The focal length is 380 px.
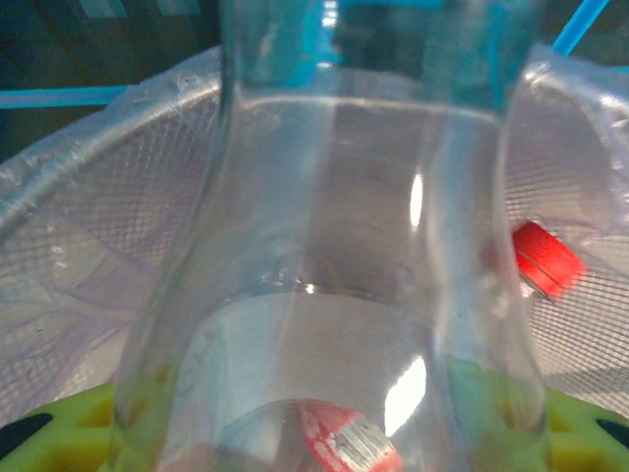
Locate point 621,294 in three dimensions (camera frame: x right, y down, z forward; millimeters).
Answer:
(125, 24, 154)

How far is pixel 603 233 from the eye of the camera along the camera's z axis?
138mm

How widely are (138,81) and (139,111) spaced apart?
0.190 metres

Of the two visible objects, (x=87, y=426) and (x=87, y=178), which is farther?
(x=87, y=178)

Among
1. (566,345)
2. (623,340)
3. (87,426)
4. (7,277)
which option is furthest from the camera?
(566,345)

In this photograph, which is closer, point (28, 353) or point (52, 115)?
point (28, 353)

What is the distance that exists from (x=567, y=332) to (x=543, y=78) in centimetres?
13.4

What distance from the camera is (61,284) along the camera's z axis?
4.54 inches

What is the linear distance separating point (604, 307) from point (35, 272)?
0.214m

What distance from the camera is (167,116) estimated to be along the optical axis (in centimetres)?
11.5

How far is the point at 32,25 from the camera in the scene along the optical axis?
0.225m

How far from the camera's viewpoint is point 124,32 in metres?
0.234

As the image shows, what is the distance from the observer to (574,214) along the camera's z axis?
0.140 meters

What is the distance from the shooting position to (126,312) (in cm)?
14.2

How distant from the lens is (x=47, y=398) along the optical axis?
0.119 metres

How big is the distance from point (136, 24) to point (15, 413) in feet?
0.713

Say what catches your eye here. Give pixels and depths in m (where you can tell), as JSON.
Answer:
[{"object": "red cap", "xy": [545, 258], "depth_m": 0.147}, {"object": "translucent lilac liner", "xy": [79, 246], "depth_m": 0.116}, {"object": "clear bottle", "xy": [334, 246]}]

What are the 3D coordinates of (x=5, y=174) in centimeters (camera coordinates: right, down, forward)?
(-8.0, -1.6, 9.9)
